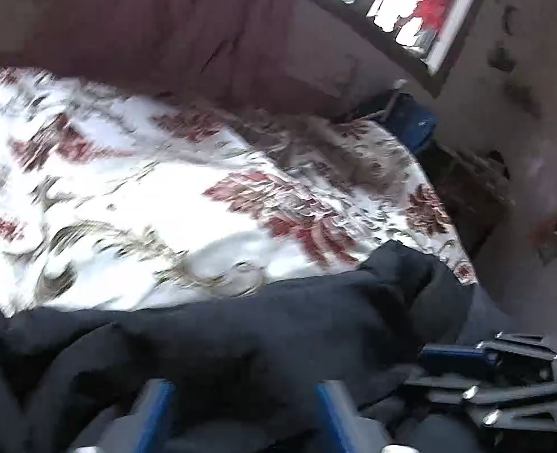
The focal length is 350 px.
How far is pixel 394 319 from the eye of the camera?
0.207 m

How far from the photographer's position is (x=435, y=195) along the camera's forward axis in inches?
36.16

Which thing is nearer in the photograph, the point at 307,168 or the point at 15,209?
the point at 15,209

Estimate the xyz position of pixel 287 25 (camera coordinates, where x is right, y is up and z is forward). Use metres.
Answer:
(0.042, 0.633, 0.960)

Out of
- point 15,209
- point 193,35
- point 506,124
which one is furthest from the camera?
point 506,124

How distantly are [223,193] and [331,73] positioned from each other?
1.064 m

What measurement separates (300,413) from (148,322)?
0.076m

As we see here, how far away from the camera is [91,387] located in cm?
11.7

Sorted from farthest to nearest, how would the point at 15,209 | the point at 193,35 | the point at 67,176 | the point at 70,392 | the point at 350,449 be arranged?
1. the point at 193,35
2. the point at 67,176
3. the point at 15,209
4. the point at 70,392
5. the point at 350,449

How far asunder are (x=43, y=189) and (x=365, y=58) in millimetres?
1262

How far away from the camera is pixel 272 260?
0.255m

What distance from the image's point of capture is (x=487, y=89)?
1.661 meters

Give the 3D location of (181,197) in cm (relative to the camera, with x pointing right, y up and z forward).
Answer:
(-7.7, 2.5, 27.4)

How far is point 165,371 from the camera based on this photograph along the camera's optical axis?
0.427 ft

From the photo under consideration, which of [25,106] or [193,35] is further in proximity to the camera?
[193,35]

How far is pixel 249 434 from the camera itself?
4.80 inches

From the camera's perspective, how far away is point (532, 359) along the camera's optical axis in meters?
0.176

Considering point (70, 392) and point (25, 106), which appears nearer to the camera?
point (70, 392)

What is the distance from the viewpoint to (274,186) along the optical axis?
1.103 ft

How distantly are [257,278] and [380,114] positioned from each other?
3.758 feet

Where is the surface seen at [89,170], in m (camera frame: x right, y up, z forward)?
(-0.187, 0.064, 0.315)

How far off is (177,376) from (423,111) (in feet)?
4.290

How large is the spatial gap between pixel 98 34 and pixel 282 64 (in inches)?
21.92
